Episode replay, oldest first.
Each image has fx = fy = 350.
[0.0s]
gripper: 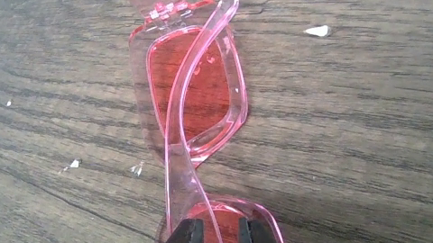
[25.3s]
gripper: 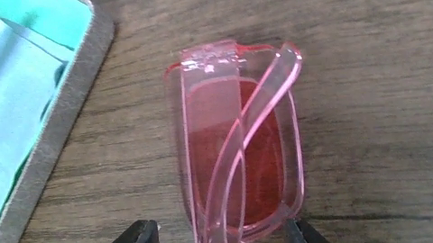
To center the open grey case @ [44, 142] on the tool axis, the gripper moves 0.069 metres to the left and 0.003 metres up.
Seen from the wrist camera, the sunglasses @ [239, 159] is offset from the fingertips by 0.006 metres to the right.
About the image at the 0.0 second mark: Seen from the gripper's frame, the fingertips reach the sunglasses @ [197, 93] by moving 0.010 metres to the left, 0.018 metres up and 0.064 metres forward.
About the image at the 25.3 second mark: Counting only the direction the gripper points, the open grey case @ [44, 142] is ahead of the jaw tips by 0.048 metres.
